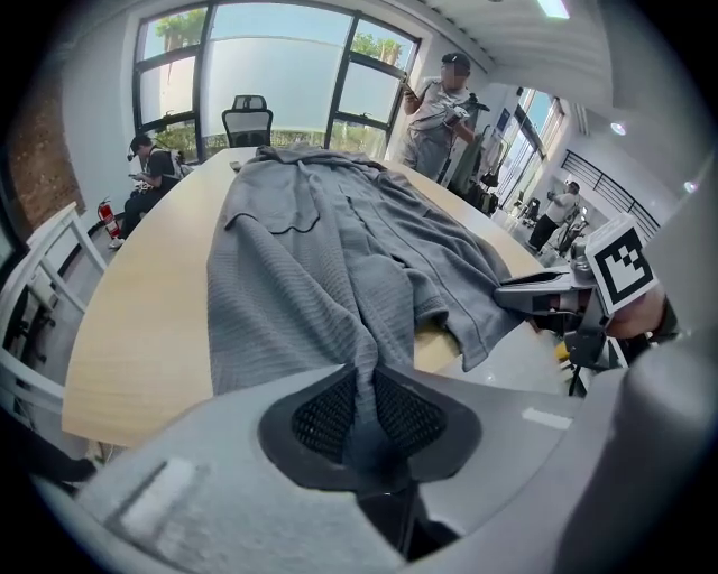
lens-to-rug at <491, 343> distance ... not in this picture
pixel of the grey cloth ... <336, 259>
